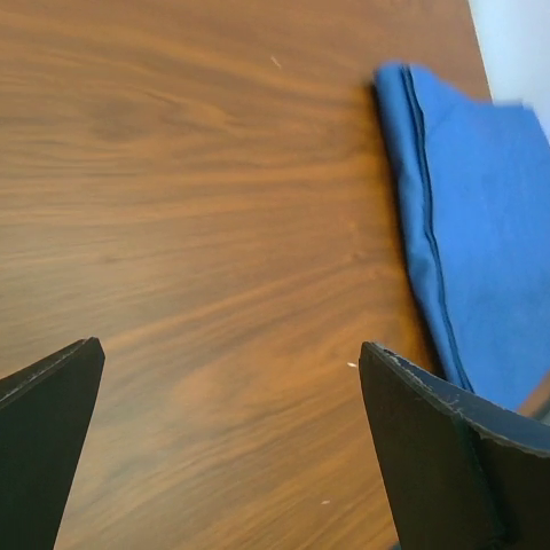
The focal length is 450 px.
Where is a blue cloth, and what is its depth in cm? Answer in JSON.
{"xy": [492, 245], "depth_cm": 46.7}
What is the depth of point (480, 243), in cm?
45.8
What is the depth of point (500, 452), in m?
0.07
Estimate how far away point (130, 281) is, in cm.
26.7
